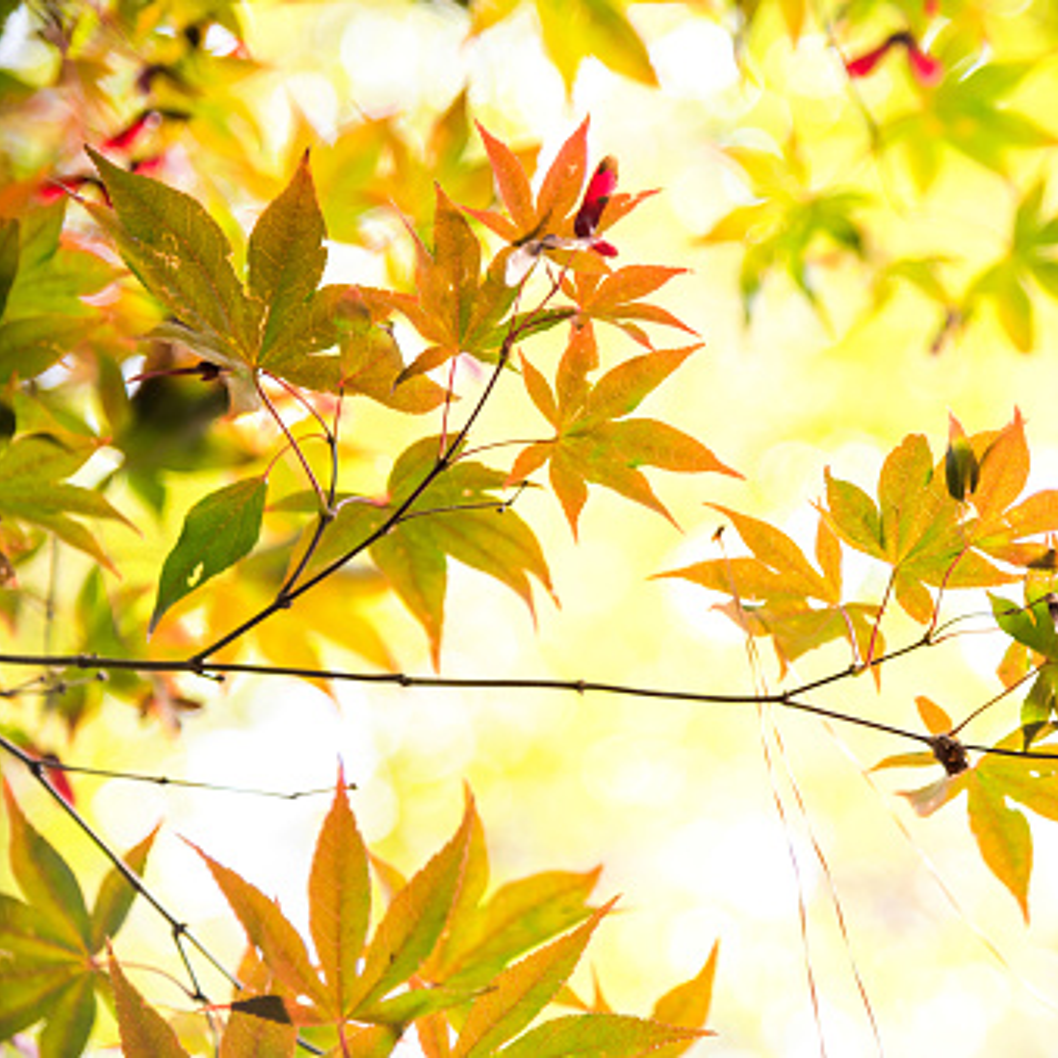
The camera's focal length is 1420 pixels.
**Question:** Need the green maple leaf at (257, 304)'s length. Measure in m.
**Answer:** 0.075 meters

